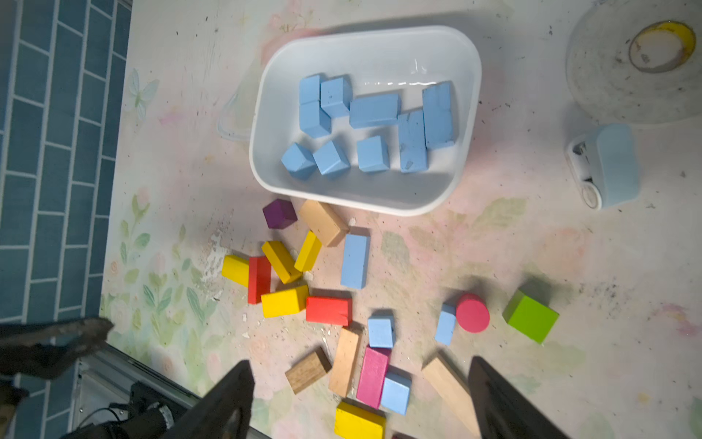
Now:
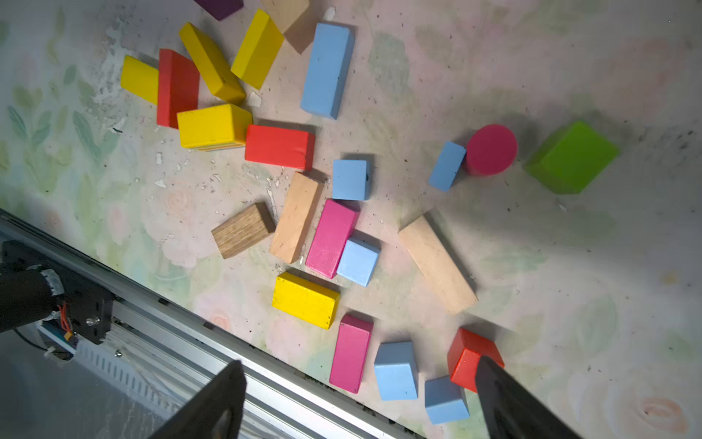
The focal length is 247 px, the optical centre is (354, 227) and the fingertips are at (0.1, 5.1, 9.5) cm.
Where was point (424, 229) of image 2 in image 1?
[440, 368]
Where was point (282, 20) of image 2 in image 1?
[325, 239]
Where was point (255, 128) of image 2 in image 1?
[312, 300]
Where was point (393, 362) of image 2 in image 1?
out of view
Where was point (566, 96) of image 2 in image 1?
[519, 265]
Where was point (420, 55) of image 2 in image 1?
[414, 244]
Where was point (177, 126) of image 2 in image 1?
[260, 302]
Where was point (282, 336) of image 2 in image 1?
out of view
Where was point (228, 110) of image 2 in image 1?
[294, 293]
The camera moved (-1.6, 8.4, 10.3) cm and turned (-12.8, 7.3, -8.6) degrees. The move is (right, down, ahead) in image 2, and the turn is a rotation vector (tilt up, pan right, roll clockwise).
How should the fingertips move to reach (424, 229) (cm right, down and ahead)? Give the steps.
In image 1: (440, 368)
Lens distortion: small, but non-square pixels can throw off triangulation
Estimated depth ≈ 19.1 cm
Right of the camera = (x − centre x) × depth ÷ focal length = (424 − 354) × 19.1 ÷ 247 = 5.4 cm
Down from the camera = (y − centre y) × depth ÷ focal length = (229 − 227) × 19.1 ÷ 247 = 0.2 cm
From the fingertips = (right, down, depth) − fingertips = (5.4, 0.2, 19.1) − (0.1, 5.1, 9.5) = (5.3, -4.9, 9.6) cm
If I closed now, would that point be between the fingertips? no
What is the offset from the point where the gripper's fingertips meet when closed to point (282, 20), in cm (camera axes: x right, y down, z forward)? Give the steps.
In image 1: (325, 239)
Lens distortion: small, but non-square pixels can throw off triangulation
Estimated depth ≈ 18.4 cm
Right of the camera ≈ -5.4 cm
Down from the camera ≈ -14.4 cm
From the fingertips = (right, down, depth) − fingertips = (-5.4, -14.4, 18.4) − (0.1, 5.1, 9.5) = (-5.5, -19.5, 8.9) cm
If I closed now, would that point be between the fingertips? no
